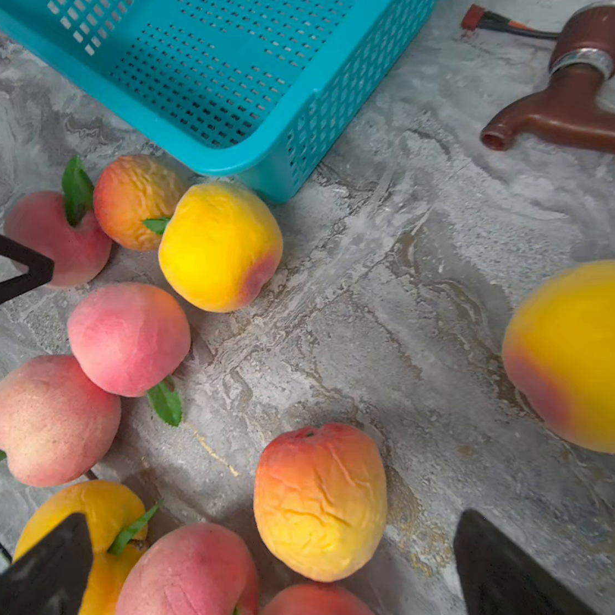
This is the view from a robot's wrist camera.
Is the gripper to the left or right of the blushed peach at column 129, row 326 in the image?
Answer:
right
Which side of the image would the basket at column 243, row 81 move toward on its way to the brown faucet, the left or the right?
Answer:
right
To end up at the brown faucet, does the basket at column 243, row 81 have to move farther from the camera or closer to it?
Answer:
closer
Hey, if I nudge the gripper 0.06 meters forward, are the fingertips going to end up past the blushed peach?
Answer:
no
